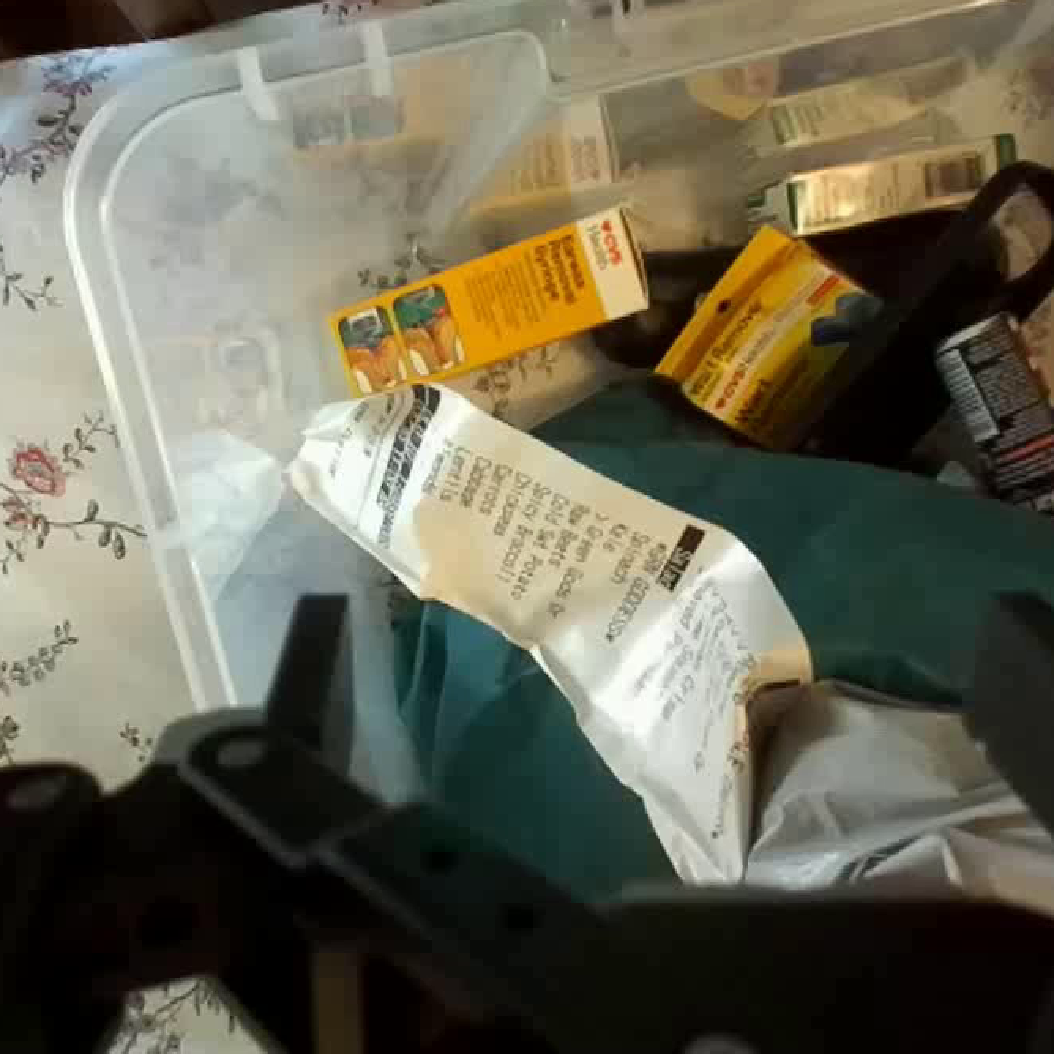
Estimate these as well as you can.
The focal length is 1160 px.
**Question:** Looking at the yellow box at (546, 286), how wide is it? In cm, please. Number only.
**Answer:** 4.2

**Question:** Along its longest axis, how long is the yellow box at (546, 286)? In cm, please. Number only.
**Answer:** 13.2

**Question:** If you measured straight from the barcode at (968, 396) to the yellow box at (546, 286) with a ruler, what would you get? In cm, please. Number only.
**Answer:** 18.0

